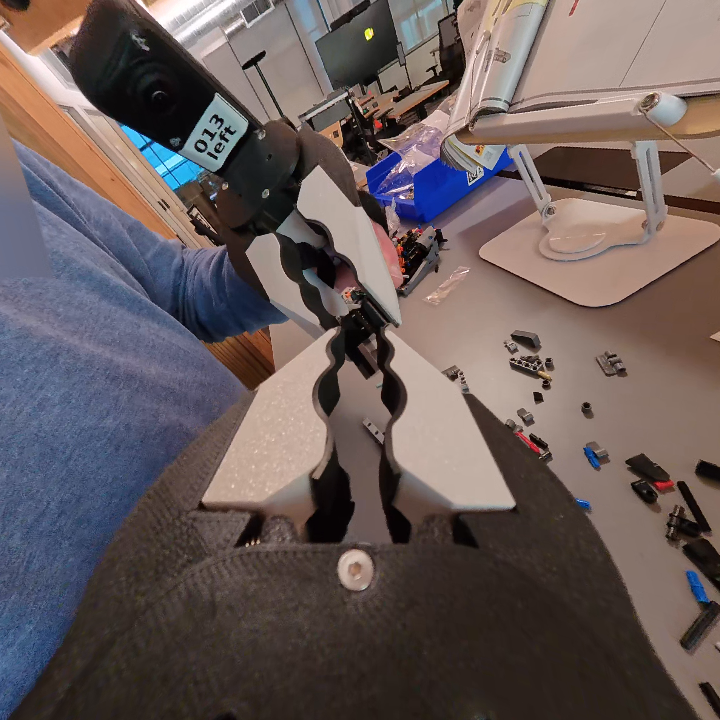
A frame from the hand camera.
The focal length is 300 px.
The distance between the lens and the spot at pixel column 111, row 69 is 12.8cm.
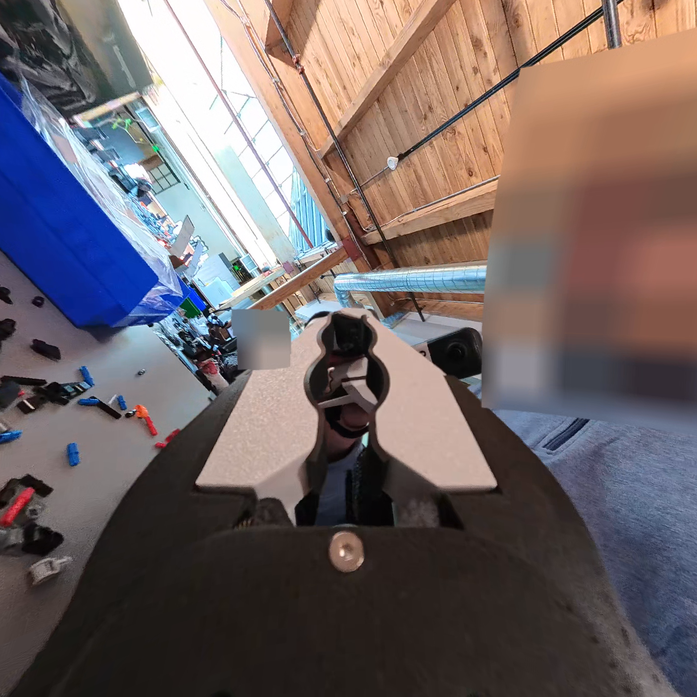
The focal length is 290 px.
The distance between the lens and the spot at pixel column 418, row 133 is 279.8cm.
